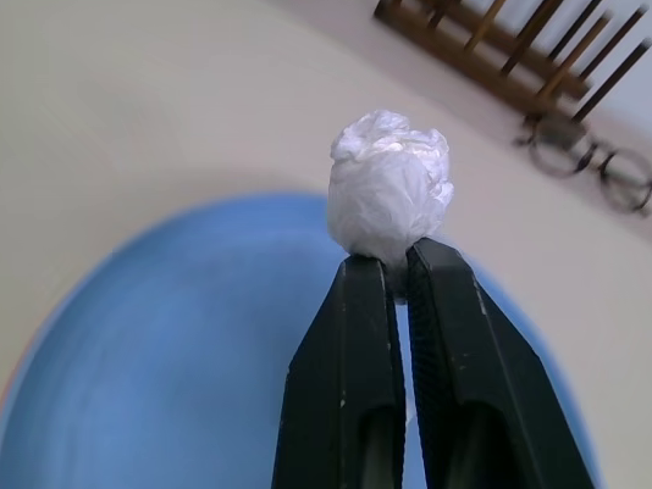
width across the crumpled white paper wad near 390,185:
1 inch
